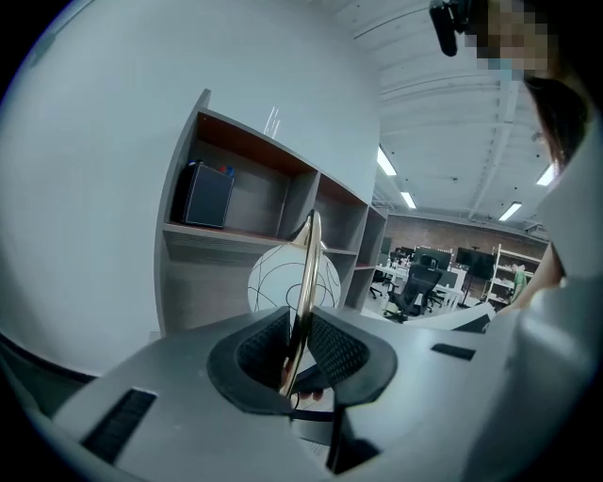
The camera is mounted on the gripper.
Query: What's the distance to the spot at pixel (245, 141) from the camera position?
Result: The depth is 26.5 centimeters.
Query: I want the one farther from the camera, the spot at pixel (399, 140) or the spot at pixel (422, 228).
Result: That's the spot at pixel (422, 228).
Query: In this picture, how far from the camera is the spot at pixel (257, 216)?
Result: Estimated at 41.3 centimeters.
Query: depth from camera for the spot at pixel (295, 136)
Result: Around 45.4 centimeters.
